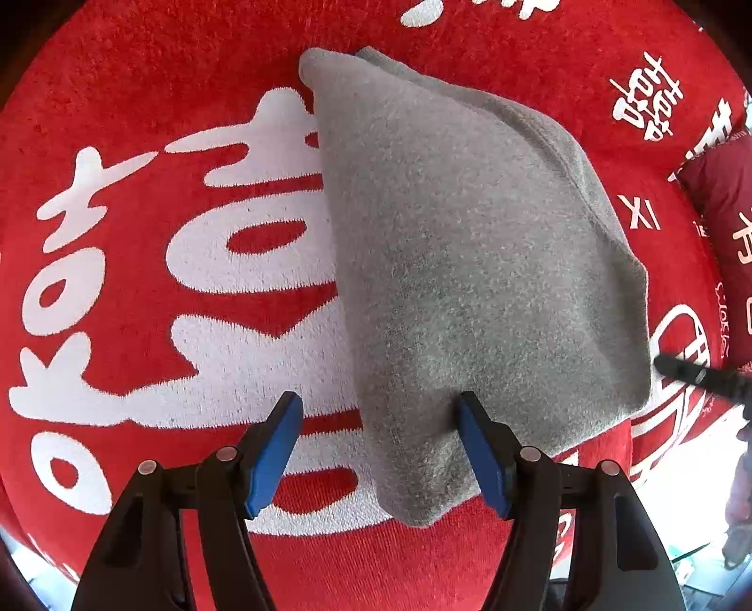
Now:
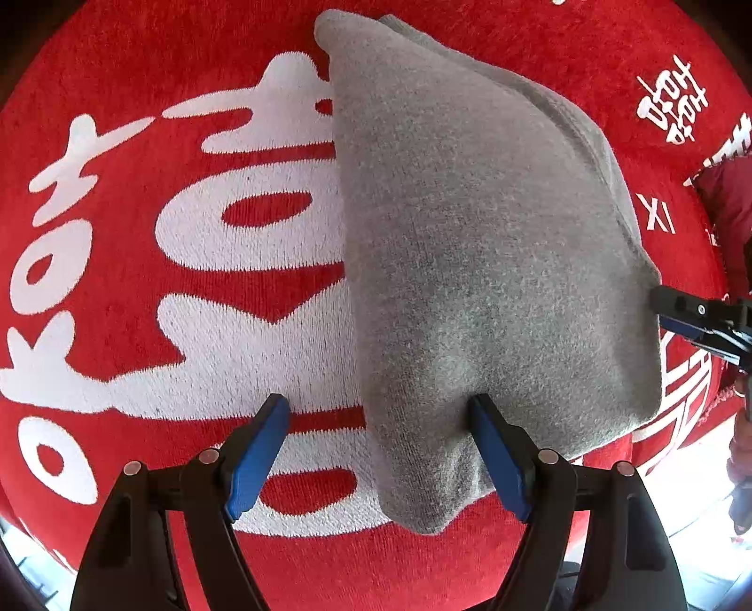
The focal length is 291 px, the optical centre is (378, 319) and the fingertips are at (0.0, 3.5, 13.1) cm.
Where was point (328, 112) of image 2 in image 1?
[316, 145]
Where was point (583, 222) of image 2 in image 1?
[551, 226]
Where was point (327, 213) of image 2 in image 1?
[320, 238]
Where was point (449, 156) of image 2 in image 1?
[416, 179]
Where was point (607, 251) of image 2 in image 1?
[579, 250]
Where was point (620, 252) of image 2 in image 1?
[594, 251]
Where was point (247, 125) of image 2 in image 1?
[245, 159]
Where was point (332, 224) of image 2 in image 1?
[324, 248]
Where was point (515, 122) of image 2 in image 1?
[483, 141]
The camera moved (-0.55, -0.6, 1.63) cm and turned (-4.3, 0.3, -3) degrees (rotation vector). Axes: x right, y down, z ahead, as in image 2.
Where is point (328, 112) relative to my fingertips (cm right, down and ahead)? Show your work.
In image 1: (316, 145)
Lens distortion: too large to triangulate
Depth ~ 15.2 cm
Right of the camera ~ -3.3 cm
Down from the camera ~ -13.5 cm
From the fingertips = (right, down, depth) - fingertips = (-3.3, -13.5, 15.2) - (0.0, 3.5, 13.1) = (-3.3, -17.0, 2.1) cm
Would the fingertips close on that exact spot? no
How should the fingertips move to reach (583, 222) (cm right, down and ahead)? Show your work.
In image 1: (551, 226)
Lens distortion: too large to triangulate
Depth ~ 13.6 cm
Right of the camera ~ 12.4 cm
Down from the camera ~ -5.9 cm
From the fingertips = (right, down, depth) - fingertips = (12.4, -5.9, 13.6) - (0.0, 3.5, 13.1) = (12.4, -9.4, 0.5) cm
Would the fingertips close on that exact spot? no
